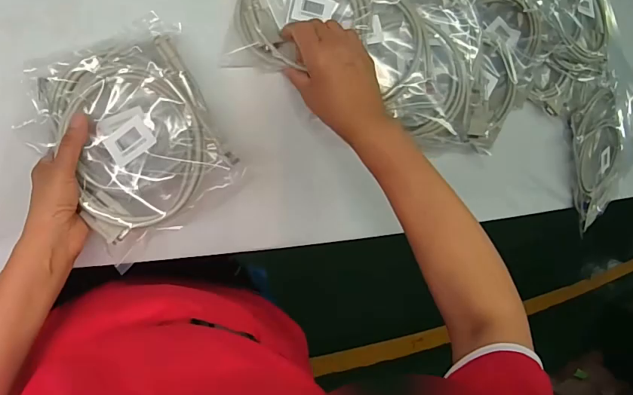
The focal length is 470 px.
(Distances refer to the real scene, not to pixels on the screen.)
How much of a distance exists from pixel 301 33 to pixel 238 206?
18.8 cm

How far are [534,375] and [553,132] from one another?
19.78 inches

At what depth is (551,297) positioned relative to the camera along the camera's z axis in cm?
139.4

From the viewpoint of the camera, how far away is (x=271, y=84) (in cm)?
46.1

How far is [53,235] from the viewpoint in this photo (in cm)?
31.9

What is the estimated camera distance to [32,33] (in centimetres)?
36.3

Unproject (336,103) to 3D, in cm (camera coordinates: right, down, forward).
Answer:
(2.0, -8.1, 39.8)

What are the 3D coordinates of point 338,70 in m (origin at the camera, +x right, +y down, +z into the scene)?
(0.023, -0.108, 0.395)

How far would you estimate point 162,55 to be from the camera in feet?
1.257

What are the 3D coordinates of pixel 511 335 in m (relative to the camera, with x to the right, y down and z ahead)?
(0.158, 0.101, 0.329)

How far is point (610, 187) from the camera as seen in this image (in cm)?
72.4

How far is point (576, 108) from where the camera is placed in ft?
2.062

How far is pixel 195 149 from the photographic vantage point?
0.391m

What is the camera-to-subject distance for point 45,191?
0.327 metres
